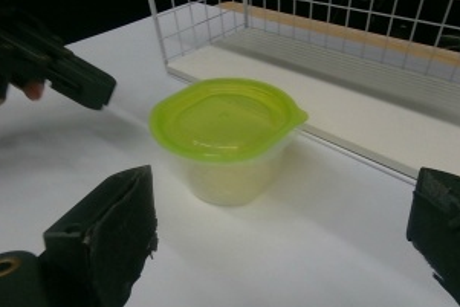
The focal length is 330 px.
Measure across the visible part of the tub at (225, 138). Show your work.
Real size: about 10.1 cm
Edge pixels: (198, 81), (269, 181)
Apparent size = sqrt((269 - 198)^2 + (181 - 81)^2) = 123 px
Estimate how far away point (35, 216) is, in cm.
25.9
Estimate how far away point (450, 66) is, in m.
0.375
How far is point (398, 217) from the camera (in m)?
0.240
